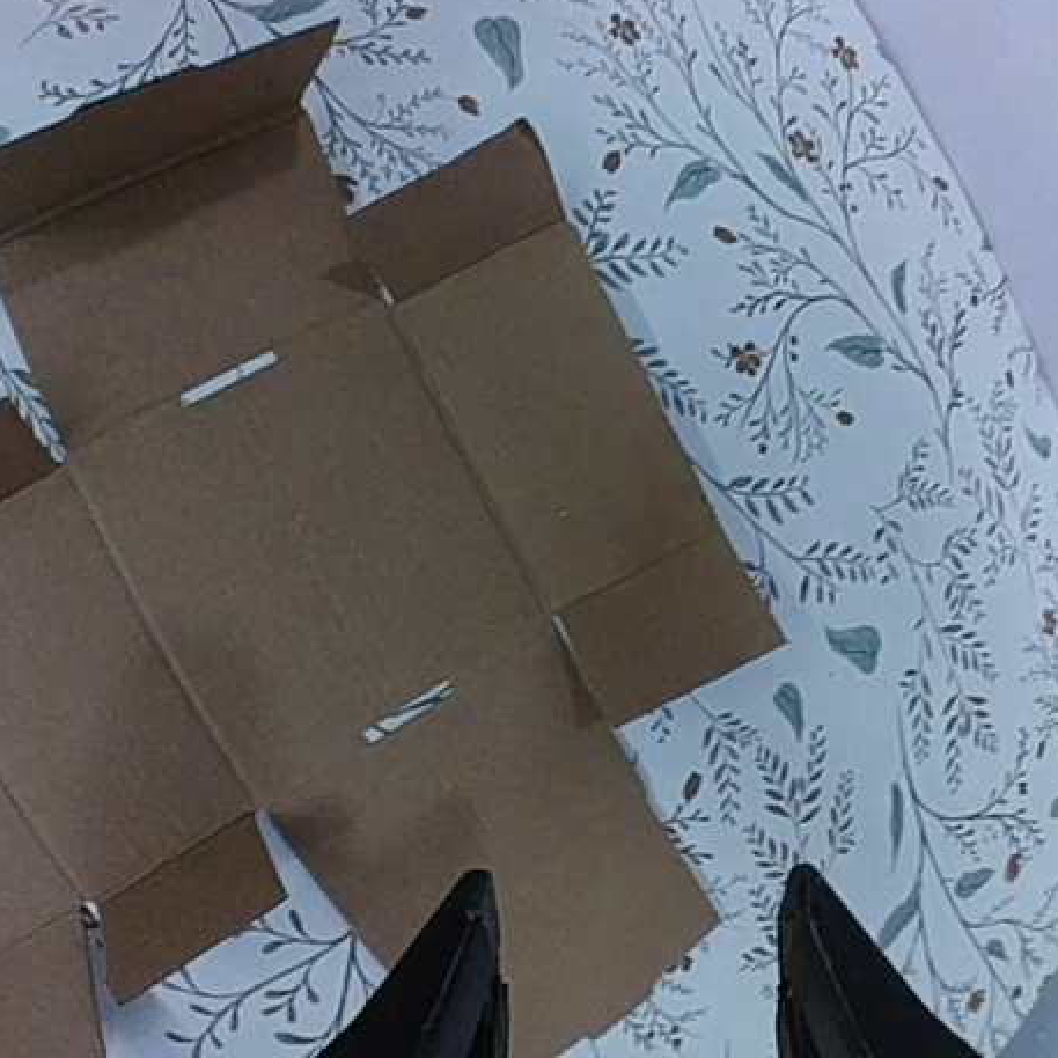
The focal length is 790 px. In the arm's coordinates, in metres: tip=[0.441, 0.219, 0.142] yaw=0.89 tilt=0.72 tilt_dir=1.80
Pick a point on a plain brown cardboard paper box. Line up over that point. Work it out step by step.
Plain brown cardboard paper box: at (153, 635)
Spot straight below the gripper: (412, 737)
Gap right in the image ≈ -0.072 m
Gap up in the image ≈ 0.029 m
Image right, in the arm's axes = (cos(yaw), sin(yaw)) = (cos(0.89), sin(0.89)) = (0.629, 0.777)
Image up, in the arm's axes = (-sin(yaw), cos(yaw)) = (-0.777, 0.629)
Move = gap right * image right + gap up * image up = -0.072 * (0.629, 0.777) + 0.029 * (-0.777, 0.629) = (-0.068, -0.038) m
New position = tip + move = (0.441, 0.219) + (-0.068, -0.038) = (0.373, 0.181) m
Distance to move = sqrt((-0.068)^2 + (-0.038)^2) = 0.078 m
Already lined up (within 0.02 m)? 0.078 >= 0.02, so no
